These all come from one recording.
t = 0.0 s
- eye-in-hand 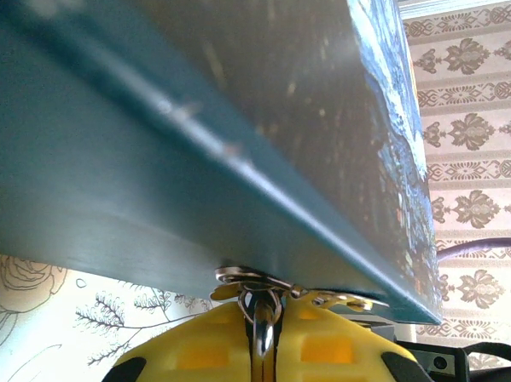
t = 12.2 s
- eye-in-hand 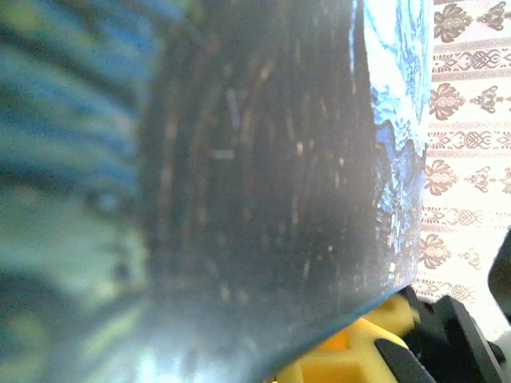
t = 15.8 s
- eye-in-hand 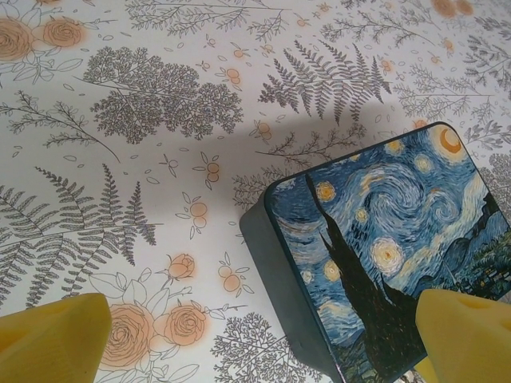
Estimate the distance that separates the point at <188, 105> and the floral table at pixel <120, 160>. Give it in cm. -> 7.3 centimeters
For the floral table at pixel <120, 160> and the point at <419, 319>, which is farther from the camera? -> the floral table at pixel <120, 160>
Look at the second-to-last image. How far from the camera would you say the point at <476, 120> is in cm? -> 55.0 centimeters
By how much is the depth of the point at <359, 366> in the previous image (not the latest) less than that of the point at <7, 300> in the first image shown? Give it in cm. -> 2.6 centimeters
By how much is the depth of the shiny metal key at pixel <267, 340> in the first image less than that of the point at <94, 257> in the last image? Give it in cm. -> 14.2 centimeters
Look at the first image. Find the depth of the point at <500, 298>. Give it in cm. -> 56.6 centimeters
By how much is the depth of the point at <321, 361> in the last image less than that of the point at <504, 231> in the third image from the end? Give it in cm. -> 39.2 centimeters
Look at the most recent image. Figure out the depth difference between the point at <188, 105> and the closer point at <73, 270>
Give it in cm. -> 6.0 centimeters
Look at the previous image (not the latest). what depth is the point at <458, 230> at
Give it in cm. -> 56.7 centimeters
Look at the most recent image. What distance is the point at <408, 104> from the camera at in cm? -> 34.3 centimeters
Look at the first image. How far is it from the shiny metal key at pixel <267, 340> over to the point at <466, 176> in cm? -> 65.1 centimeters
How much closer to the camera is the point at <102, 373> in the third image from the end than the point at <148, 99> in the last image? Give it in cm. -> 14.4 centimeters
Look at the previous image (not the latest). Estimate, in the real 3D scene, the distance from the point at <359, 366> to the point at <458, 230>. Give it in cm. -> 61.9 centimeters
